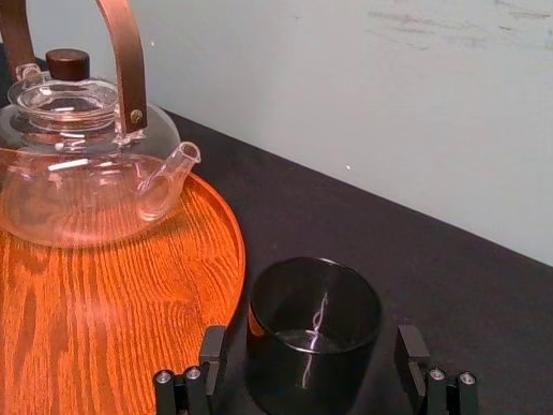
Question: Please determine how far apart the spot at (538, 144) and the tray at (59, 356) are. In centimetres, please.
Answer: Around 36.1 cm.

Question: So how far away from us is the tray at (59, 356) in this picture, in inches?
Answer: Around 8.9 in.

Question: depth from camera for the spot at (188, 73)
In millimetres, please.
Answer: Around 521 mm.

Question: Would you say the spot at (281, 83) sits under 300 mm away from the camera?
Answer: No.

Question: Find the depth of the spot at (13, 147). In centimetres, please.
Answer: Around 27.2 cm.

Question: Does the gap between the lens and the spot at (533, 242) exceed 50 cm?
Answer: No.

